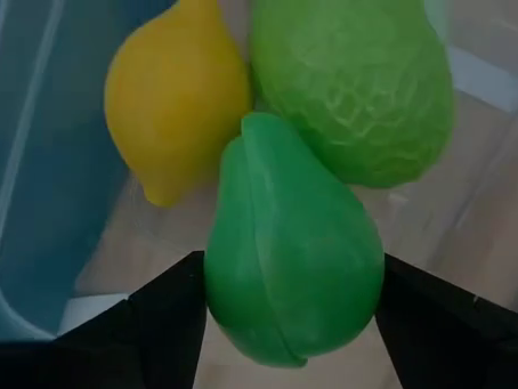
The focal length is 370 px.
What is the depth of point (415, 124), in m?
0.088
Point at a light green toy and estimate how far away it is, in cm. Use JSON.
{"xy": [356, 83], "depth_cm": 8.6}
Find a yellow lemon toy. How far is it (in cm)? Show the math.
Position in the image: (177, 97)
Edges: (142, 26), (215, 171)
Size in pixels = sqrt((215 - 142)^2 + (171 - 26)^2) = 162 px
True size: about 4.3 cm
Depth = focal length * true size / size in pixels = 370 * 4.3 / 162 = 9.8 cm
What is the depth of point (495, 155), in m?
0.140
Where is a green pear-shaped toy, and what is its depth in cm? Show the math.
Position in the image: (290, 257)
Edges: (275, 366), (314, 155)
Size in pixels = sqrt((314 - 275)^2 + (366 - 155)^2) = 215 px
True size: about 5.0 cm
Depth = focal length * true size / size in pixels = 370 * 5.0 / 215 = 8.6 cm
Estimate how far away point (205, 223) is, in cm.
14.7
